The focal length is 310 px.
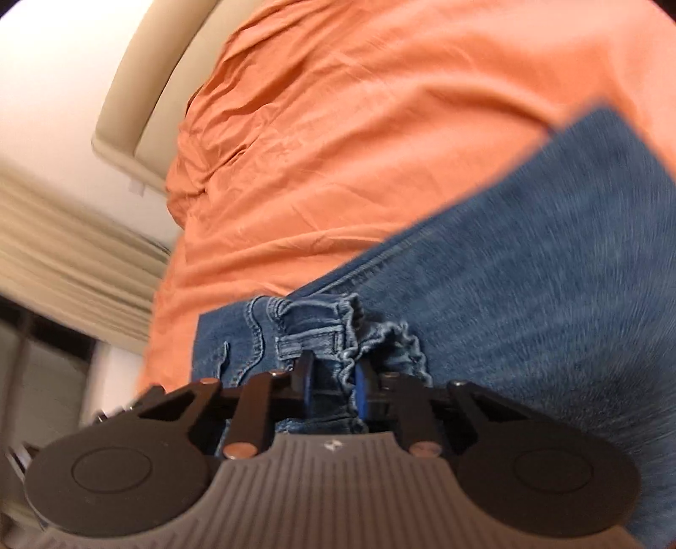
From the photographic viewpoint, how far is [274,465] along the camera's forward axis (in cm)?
5.1

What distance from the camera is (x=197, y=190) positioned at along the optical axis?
80.5cm

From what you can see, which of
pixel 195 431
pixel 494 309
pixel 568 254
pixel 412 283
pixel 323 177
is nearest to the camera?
pixel 195 431

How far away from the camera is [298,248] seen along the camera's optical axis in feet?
0.941

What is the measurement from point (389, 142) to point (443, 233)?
0.120 m

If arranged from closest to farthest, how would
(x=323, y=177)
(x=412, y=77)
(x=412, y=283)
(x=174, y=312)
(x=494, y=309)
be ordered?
(x=494, y=309) → (x=412, y=283) → (x=412, y=77) → (x=323, y=177) → (x=174, y=312)

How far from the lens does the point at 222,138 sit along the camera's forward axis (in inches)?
26.52

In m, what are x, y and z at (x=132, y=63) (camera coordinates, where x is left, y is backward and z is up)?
(0.759, -0.759, 0.815)

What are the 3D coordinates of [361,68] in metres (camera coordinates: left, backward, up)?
(-0.032, -0.335, 0.277)

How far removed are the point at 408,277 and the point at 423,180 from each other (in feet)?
0.242

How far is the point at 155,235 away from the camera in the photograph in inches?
62.65

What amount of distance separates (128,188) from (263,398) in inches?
66.92

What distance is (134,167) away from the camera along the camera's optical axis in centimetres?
109.6

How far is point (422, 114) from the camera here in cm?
21.8

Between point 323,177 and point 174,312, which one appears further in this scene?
point 174,312

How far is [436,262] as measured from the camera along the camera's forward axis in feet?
0.552

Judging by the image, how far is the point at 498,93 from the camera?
0.534 feet

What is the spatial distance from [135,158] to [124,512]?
1.480 m

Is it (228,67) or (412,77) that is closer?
(412,77)

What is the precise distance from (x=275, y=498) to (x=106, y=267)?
1652mm

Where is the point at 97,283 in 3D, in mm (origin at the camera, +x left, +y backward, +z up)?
(1125, -1167, 3)

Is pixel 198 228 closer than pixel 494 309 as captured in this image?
No

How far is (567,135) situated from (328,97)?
36.1 cm
